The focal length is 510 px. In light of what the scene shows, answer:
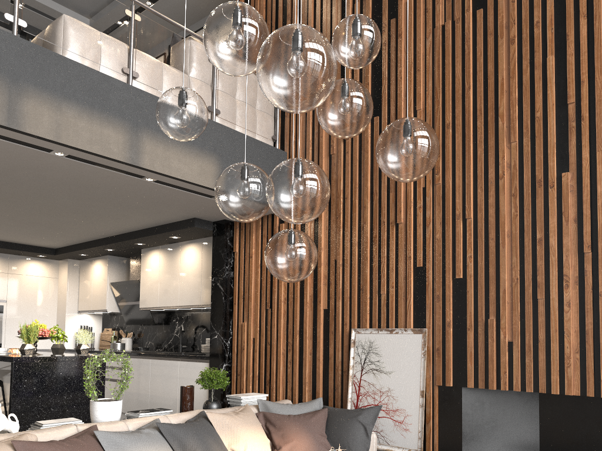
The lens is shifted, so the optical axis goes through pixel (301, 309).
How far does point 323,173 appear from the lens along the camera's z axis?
1.85 metres

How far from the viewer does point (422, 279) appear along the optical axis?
420cm

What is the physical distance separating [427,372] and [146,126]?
2.92 m

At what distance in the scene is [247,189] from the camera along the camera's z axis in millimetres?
1981

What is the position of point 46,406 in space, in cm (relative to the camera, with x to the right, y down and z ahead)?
(-242, 92, 488)

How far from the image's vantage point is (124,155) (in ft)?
12.5

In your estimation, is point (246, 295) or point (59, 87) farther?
point (246, 295)

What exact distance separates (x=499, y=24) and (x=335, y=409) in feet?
10.6

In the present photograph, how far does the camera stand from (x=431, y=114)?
421 cm

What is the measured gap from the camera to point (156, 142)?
13.2 feet

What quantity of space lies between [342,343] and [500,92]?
2.38 meters

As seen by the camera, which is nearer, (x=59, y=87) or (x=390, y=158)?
(x=390, y=158)

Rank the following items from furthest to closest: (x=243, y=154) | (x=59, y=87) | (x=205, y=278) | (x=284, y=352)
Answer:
(x=205, y=278), (x=284, y=352), (x=243, y=154), (x=59, y=87)

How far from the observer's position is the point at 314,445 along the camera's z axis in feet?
12.5

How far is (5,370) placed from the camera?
5.51m

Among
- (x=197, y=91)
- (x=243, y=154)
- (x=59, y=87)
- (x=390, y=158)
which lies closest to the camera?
(x=390, y=158)

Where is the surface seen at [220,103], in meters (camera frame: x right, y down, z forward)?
(-0.73, -1.87, 4.66)

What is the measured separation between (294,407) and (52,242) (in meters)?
4.81

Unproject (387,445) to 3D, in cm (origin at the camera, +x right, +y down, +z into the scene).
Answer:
(71, 111, 419)

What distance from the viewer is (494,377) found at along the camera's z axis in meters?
3.74

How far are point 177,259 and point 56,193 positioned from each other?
194 cm

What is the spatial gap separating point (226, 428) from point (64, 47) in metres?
2.88
